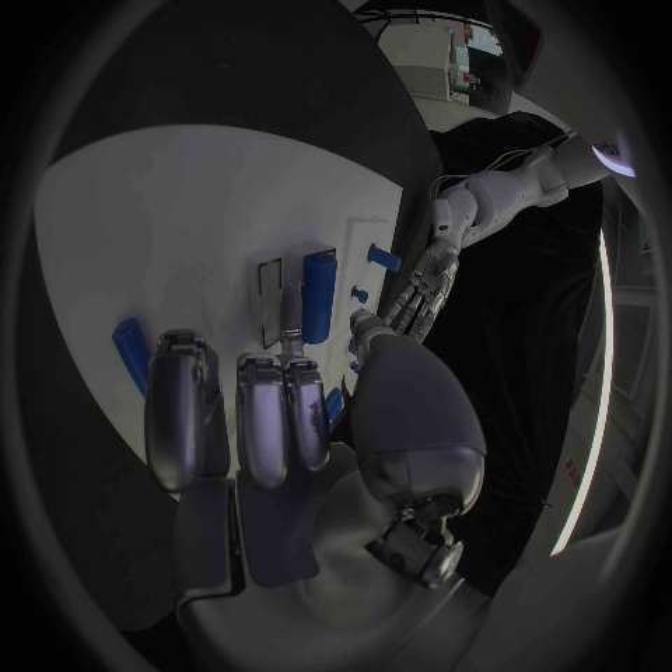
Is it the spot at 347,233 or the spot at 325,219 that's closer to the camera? spot at 325,219
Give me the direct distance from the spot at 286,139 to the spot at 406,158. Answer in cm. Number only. 25.1
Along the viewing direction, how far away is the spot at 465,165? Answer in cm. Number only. 82.4
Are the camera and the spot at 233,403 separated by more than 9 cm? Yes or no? Yes
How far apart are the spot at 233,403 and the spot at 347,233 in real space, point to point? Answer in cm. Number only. 17.4
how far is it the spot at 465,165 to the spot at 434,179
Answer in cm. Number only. 82.5
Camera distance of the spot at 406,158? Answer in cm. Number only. 24.7
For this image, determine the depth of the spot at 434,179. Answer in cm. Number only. 43.6
